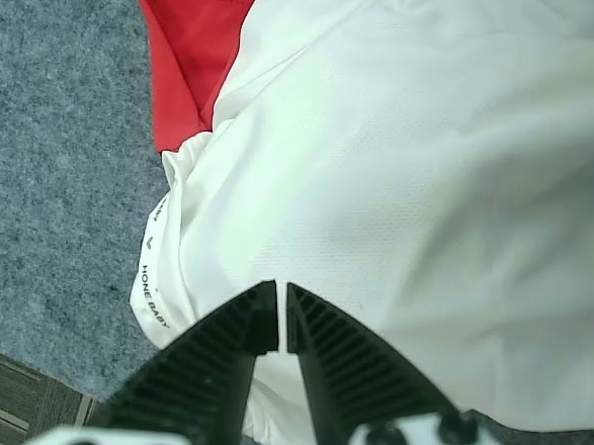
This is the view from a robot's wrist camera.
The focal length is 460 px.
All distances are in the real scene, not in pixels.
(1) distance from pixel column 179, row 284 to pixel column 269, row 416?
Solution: approximately 77 mm
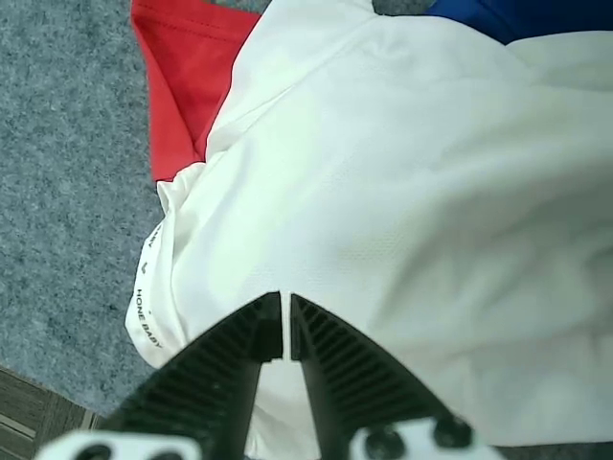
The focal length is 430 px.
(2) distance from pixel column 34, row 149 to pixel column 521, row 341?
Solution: approximately 280 mm
